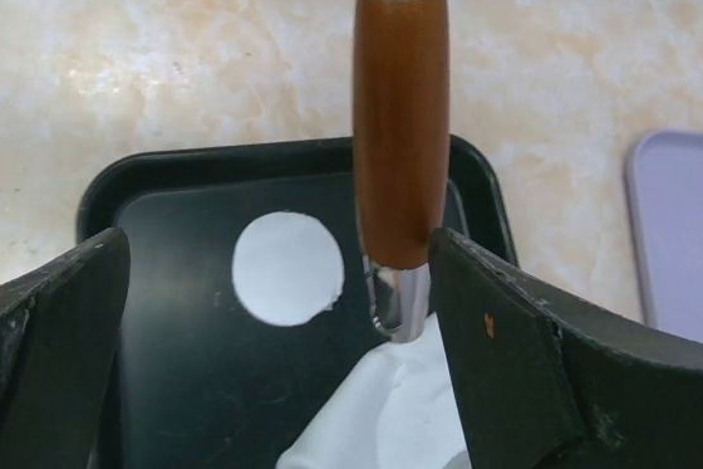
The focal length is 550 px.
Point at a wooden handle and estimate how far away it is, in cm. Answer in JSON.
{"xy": [398, 25], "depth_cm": 11.7}
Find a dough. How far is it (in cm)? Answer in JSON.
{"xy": [288, 268], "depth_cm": 30.9}
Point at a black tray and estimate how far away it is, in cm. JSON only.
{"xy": [225, 380], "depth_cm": 28.9}
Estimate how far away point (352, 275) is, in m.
0.317
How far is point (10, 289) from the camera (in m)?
0.101
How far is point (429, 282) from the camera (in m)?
0.161
